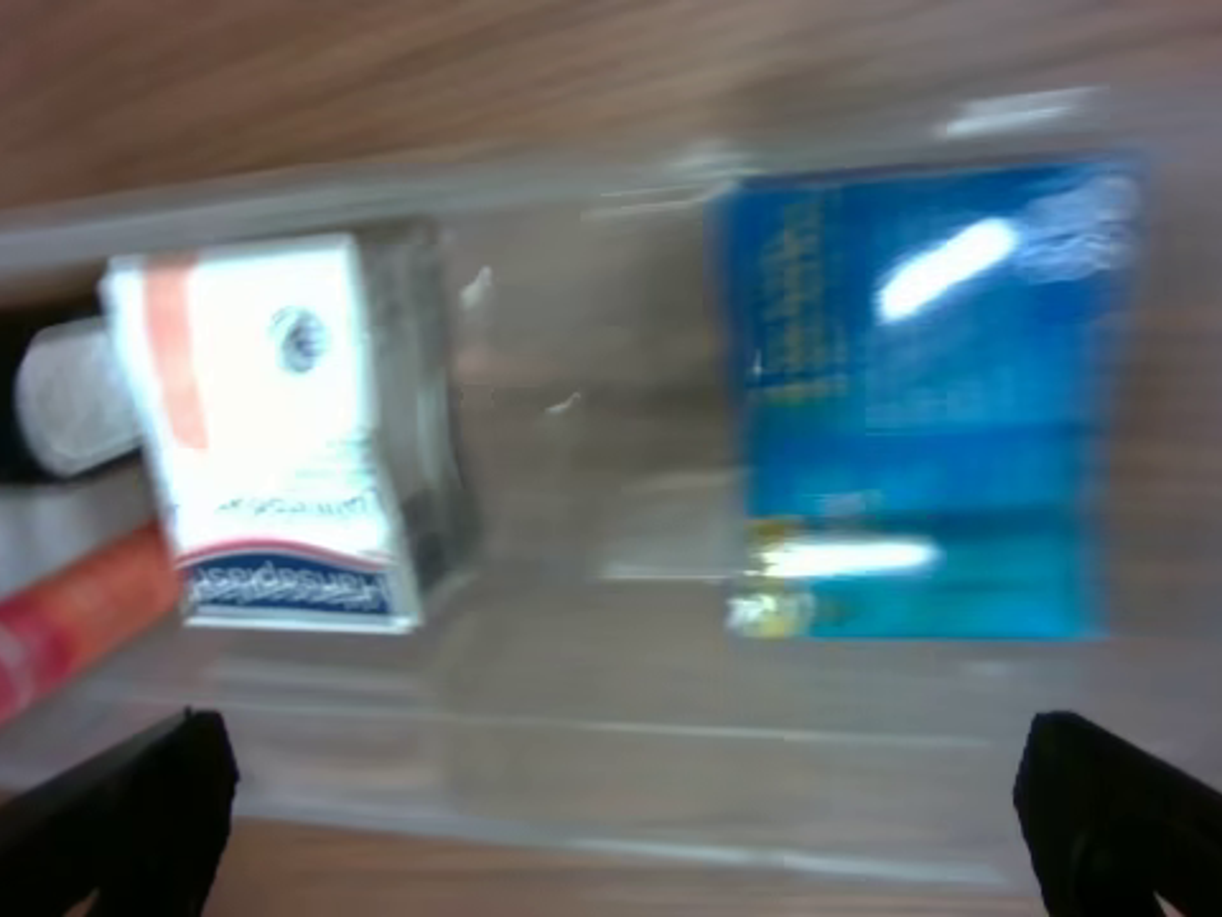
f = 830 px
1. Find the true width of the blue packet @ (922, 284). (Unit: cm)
That'd be about 7.8 cm.
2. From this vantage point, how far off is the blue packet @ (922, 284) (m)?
Around 0.177 m.
